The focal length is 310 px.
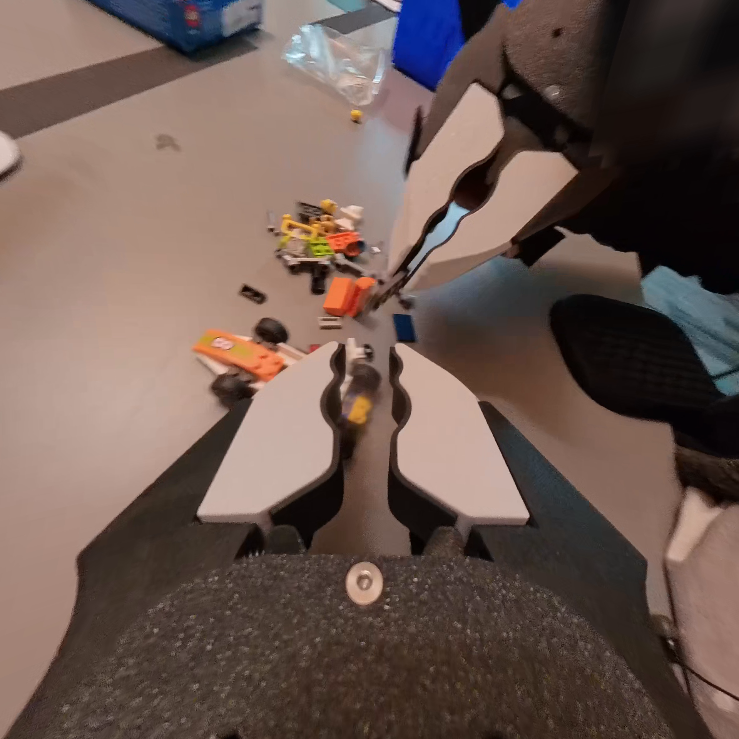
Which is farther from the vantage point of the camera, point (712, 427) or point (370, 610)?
point (712, 427)

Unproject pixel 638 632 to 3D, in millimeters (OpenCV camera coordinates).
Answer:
(41, 41, 48)

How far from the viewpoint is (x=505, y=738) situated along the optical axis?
0.118 feet

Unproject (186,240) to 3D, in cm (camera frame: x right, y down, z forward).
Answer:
(-13.0, -9.1, 22.0)

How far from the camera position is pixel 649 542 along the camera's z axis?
217 mm

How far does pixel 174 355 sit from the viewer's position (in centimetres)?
18.0

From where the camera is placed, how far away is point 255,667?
4.1 centimetres

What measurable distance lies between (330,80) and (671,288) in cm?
272.9

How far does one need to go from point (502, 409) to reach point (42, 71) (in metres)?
0.462

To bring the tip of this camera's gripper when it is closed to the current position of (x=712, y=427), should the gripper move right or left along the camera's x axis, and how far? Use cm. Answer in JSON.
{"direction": "right", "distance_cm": 28.5}

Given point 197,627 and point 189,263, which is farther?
point 189,263

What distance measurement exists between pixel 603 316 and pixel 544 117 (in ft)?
0.739

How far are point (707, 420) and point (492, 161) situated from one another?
0.949 ft

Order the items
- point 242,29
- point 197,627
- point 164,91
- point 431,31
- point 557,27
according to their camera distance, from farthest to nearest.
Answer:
point 431,31 → point 242,29 → point 164,91 → point 557,27 → point 197,627

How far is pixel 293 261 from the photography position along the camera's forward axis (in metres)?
0.231

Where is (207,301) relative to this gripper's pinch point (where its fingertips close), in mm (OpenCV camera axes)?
(-105, -35, 59)

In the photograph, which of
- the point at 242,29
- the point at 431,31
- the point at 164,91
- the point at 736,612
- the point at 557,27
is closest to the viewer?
the point at 557,27

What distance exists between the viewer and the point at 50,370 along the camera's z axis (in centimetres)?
15.7

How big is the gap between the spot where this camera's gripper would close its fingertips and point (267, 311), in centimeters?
10.2

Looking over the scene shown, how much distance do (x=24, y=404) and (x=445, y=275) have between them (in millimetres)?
215

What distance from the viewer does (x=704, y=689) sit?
6.63 inches

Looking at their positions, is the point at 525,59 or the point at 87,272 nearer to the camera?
the point at 525,59

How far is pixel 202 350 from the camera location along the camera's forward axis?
174mm

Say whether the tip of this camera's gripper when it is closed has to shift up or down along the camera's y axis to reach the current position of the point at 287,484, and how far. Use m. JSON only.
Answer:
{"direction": "down", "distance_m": 0.035}

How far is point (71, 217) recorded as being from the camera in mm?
201

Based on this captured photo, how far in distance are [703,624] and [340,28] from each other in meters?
0.881

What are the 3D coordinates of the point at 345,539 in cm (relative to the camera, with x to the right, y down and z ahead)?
(-1.3, 8.8, 16.2)
